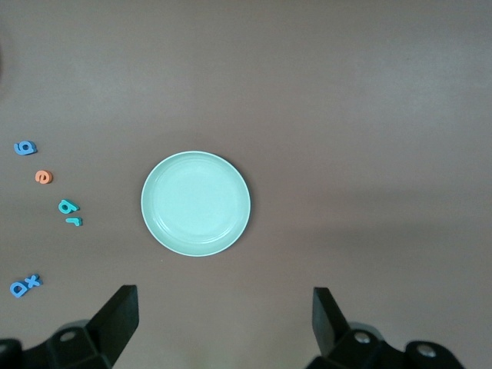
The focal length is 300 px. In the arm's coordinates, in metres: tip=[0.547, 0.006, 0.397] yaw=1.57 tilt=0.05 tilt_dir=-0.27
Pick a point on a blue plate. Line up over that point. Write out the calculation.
Blue plate: pixel (195, 195)
Where the gripper would land: (242, 184)
Gap right in the image ≈ -0.089 m
Gap up in the image ≈ -0.024 m
Image right, in the arm's axes = (cos(yaw), sin(yaw)) = (cos(1.57), sin(1.57)) = (0.001, 1.000)
Image up, in the arm's axes = (-sin(yaw), cos(yaw)) = (-1.000, 0.001)
Move = gap right · image right + gap up · image up = -0.089 · (0.001, 1.000) + (-0.024) · (-1.000, 0.001) = (0.024, -0.089) m
Goal = tip + move = (0.547, 0.006) + (0.024, -0.089) = (0.571, -0.083) m
Length of the move = √(0.024² + (-0.089)²) = 0.092 m
Lined up already (within 0.02 m)? 0.092 ≥ 0.02, so no
